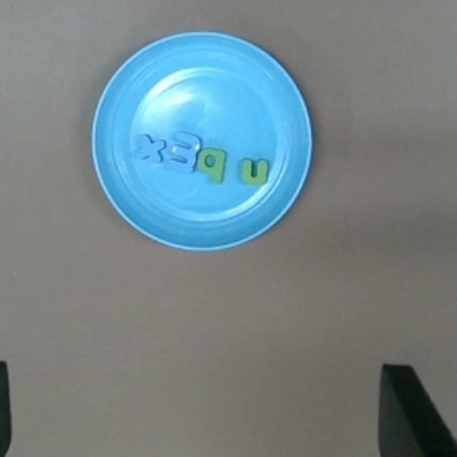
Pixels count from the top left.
How broad is the blue plate (metres)? Just the number. 0.198
How distant is the blue plate @ 201,130 from the small green letter @ 213,159 (metres)? Just the number. 0.029
Please tell me the depth of the blue plate as seen from the camera. I need it in metres. Just the number. 0.592
